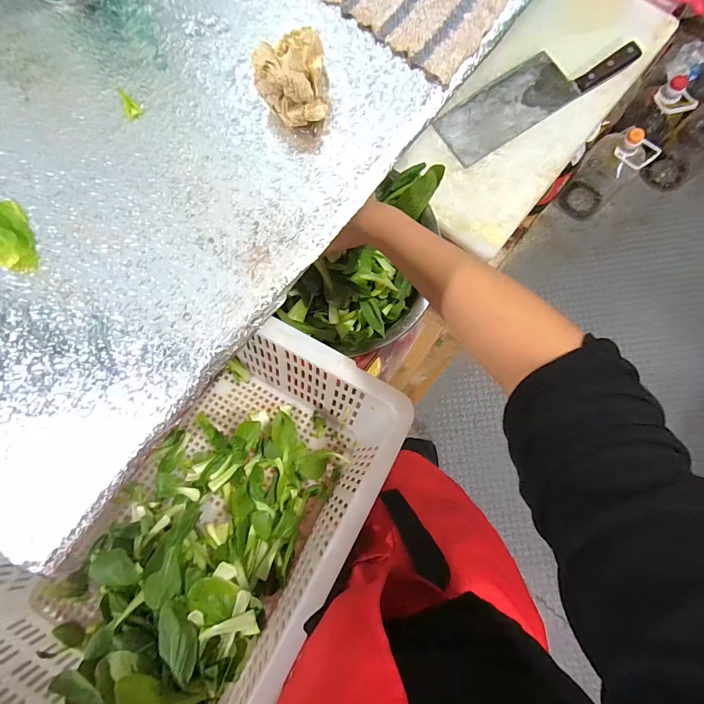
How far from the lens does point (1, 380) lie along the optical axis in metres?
0.21

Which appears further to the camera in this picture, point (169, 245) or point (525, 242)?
point (525, 242)

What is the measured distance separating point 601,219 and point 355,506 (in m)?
1.44

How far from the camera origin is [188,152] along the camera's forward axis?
209 millimetres

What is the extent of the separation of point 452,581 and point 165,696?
38.5 cm

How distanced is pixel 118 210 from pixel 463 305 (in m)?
0.24

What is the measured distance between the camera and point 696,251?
4.464 feet

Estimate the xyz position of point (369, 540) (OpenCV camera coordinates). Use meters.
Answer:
(0.025, 0.269, 0.544)

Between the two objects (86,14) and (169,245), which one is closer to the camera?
(169,245)

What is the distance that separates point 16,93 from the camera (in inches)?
8.89

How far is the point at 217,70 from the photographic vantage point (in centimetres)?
21.3

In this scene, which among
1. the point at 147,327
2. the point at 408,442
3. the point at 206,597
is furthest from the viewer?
the point at 408,442

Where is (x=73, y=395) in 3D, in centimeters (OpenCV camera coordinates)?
(-14.2, 2.2, 19.8)

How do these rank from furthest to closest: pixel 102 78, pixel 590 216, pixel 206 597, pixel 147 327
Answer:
pixel 590 216 → pixel 206 597 → pixel 102 78 → pixel 147 327

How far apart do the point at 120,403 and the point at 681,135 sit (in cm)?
176.7

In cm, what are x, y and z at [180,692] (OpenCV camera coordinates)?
(-21.1, 42.1, 47.8)

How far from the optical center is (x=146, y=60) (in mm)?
219

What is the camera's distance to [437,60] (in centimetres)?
19.5

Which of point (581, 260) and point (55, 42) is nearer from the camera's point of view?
point (55, 42)

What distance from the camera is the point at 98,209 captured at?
8.29 inches

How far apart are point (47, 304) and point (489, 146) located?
0.68 metres

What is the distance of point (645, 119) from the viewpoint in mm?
1189

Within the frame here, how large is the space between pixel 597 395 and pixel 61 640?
0.73 m
